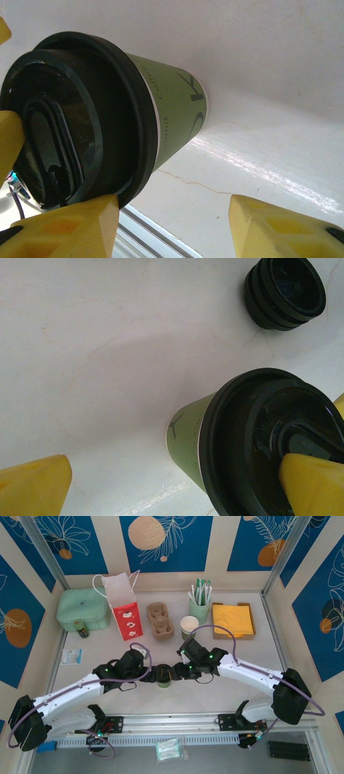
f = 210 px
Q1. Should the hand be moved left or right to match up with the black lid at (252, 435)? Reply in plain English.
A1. I'm going with right.

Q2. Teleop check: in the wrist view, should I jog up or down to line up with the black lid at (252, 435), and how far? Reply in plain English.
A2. You need 14 millimetres up.

